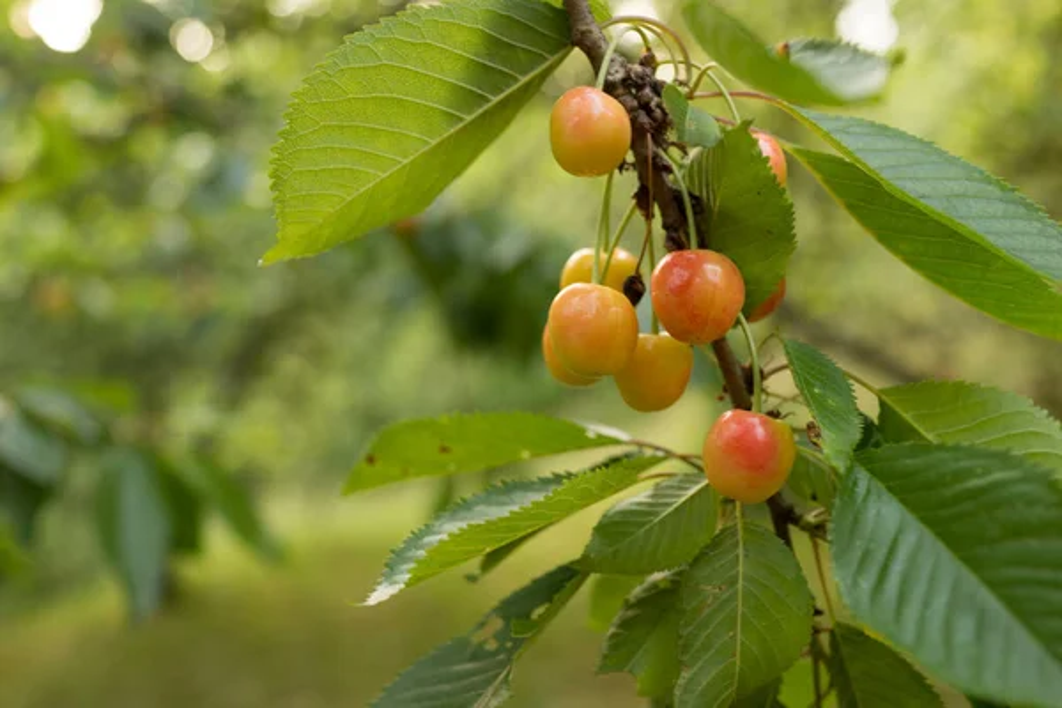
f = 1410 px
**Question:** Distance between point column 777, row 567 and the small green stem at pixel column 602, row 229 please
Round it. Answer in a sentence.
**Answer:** The 3D distance between point column 777, row 567 and the small green stem at pixel column 602, row 229 comes to 0.09 m.

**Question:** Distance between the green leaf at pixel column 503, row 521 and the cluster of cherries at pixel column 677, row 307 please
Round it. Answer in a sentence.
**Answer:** The 3D distance between the green leaf at pixel column 503, row 521 and the cluster of cherries at pixel column 677, row 307 comes to 0.06 m.

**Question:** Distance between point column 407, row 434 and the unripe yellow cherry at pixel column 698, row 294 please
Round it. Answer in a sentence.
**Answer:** The 3D distance between point column 407, row 434 and the unripe yellow cherry at pixel column 698, row 294 comes to 0.10 m.

